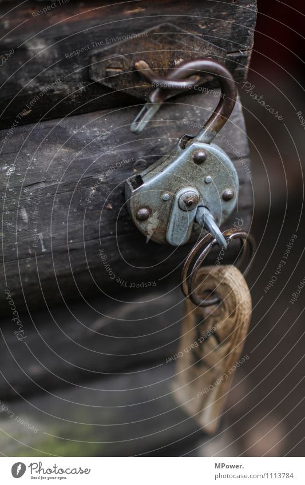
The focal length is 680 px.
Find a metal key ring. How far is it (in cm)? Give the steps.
Position in the image: (202, 255)
Edges: (182, 290), (249, 233)
Size in the image = √((249 − 182)² + (290 − 233)²) = 88 px
Real size ≈ 4.2 cm
Depth = focal length × real size ÷ size in the image = 680 × 4.2 ÷ 88 = 32.5 cm
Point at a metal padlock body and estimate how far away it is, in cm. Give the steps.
Position in the image: (175, 179)
Edges: (132, 217), (232, 163)
Size in the image = √((232 − 132)² + (217 − 163)²) = 114 px
Real size ≈ 5.3 cm
Depth = focal length × real size ÷ size in the image = 680 × 5.3 ÷ 114 = 31.6 cm
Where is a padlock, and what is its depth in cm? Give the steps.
Position in the image: (185, 168)
Edges: (175, 245), (201, 59)
Size in the image = √((201 − 175)² + (245 − 59)²) = 188 px
Real size ≈ 8.7 cm
Depth = focal length × real size ÷ size in the image = 680 × 8.7 ÷ 188 = 31.5 cm
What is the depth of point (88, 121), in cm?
31.8
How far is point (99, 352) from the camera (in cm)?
42.2
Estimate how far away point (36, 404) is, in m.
0.431
